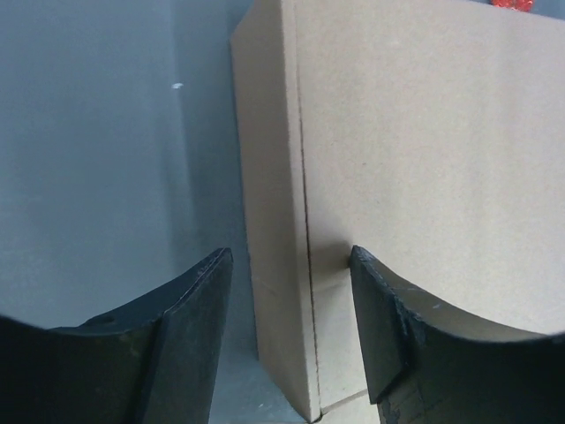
1. Forward gap along the tool axis between gripper tips and the cardboard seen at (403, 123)?
1.9 in.
2. Verify: TCP axis passes within 2 in of the cardboard. Yes or no?
No
